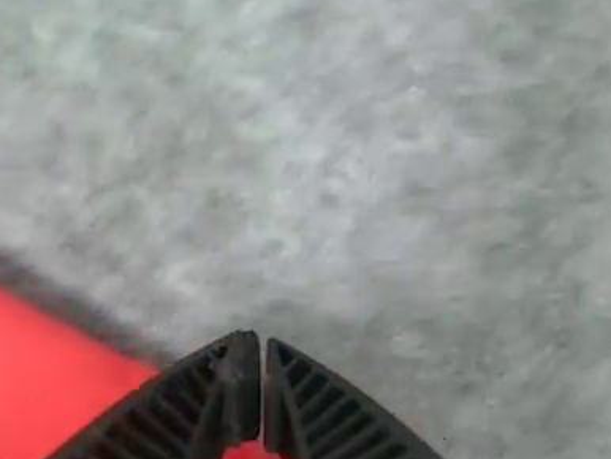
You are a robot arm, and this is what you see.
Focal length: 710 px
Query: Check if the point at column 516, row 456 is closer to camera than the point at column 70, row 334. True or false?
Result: False.
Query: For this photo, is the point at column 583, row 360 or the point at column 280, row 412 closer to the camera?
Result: The point at column 280, row 412.
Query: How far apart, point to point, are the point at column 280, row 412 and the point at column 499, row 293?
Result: 5.4 centimetres.
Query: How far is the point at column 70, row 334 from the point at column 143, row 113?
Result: 3.9 centimetres.
